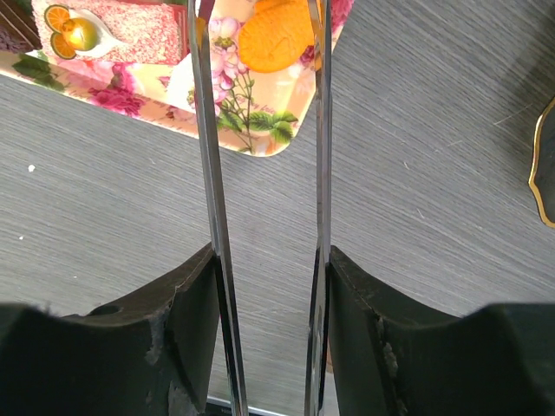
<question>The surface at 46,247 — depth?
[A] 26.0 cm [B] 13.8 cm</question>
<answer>A</answer>
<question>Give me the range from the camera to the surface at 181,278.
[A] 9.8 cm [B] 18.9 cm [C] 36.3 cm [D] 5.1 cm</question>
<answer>A</answer>
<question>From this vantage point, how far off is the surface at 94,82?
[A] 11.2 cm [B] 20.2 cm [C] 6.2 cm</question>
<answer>B</answer>
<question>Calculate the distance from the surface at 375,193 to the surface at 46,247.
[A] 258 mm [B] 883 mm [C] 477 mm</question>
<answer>A</answer>
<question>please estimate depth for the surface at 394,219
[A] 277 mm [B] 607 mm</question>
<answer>A</answer>
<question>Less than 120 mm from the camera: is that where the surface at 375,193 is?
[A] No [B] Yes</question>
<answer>A</answer>
